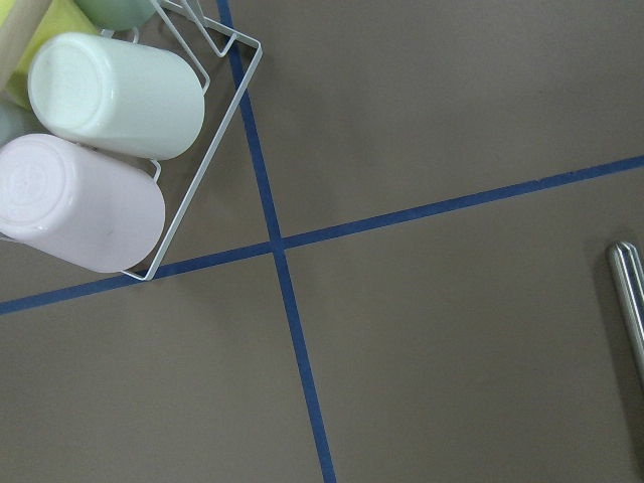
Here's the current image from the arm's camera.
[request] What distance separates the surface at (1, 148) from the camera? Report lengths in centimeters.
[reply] 24.5
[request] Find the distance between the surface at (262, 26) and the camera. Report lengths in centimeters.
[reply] 41.6
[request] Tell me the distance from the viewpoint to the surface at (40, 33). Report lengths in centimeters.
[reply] 25.7
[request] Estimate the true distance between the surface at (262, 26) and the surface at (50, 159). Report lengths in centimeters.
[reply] 24.6
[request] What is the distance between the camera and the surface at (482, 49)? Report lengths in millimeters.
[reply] 417
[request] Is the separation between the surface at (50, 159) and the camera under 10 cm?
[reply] No
